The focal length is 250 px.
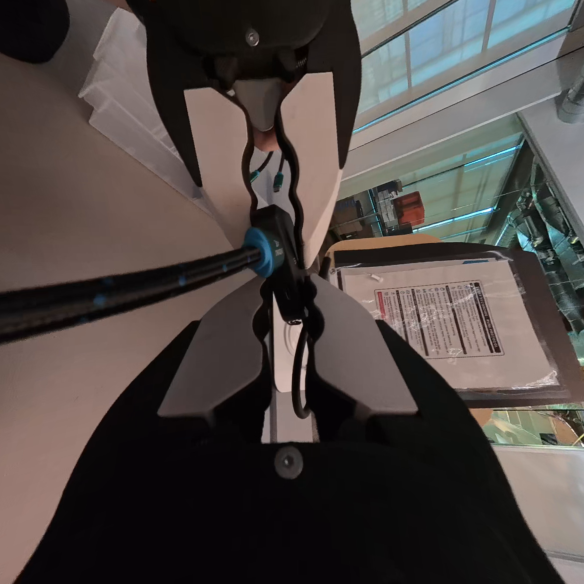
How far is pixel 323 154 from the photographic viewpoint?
11.9 cm

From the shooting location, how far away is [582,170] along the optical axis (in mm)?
2191

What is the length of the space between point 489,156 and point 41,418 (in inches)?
199.58

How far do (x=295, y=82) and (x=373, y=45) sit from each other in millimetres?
3235

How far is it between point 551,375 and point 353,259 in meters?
0.340

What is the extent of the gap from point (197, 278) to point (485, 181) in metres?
5.464

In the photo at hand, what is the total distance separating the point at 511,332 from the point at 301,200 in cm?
44.8

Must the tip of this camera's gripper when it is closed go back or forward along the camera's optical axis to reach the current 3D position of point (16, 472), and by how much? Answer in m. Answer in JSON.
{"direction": "forward", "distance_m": 0.021}

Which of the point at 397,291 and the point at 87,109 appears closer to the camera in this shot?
the point at 87,109

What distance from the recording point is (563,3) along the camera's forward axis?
2136 mm

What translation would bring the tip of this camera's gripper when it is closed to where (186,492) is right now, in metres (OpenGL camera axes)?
(-0.019, -0.045, 0.099)

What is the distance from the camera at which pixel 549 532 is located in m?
2.583

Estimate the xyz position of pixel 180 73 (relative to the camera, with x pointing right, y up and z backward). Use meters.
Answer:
(-0.049, 0.096, -0.108)

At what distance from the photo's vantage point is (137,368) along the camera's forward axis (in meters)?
0.248

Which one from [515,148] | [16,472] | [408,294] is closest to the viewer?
[16,472]

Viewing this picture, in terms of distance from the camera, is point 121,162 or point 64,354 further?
point 121,162

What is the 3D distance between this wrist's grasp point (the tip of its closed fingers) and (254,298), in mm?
41

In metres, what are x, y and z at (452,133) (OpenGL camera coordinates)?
(1.779, 1.762, -2.721)

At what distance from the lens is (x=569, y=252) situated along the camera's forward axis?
9.036ft

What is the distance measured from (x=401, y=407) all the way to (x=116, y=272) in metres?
0.282

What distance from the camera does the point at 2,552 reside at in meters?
0.154

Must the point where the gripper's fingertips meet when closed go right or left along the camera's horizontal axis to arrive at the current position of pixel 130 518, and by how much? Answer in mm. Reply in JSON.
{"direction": "left", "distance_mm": 27}

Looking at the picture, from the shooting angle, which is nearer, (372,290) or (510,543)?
(510,543)

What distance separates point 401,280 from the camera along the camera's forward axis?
1.475ft

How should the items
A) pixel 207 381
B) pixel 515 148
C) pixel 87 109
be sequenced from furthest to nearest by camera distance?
pixel 515 148 > pixel 87 109 > pixel 207 381

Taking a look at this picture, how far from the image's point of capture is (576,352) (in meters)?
3.231

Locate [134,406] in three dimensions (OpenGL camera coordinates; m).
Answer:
(-0.042, -0.030, -0.065)
